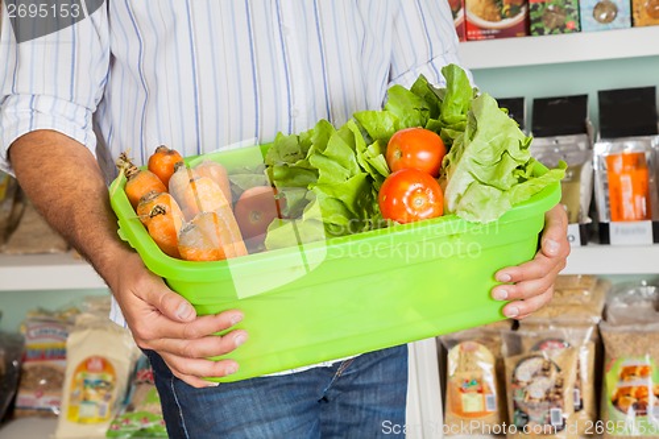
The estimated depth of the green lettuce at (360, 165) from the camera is 5.1 ft.
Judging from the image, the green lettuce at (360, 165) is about 0.9 ft long.
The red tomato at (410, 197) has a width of 0.2 ft.
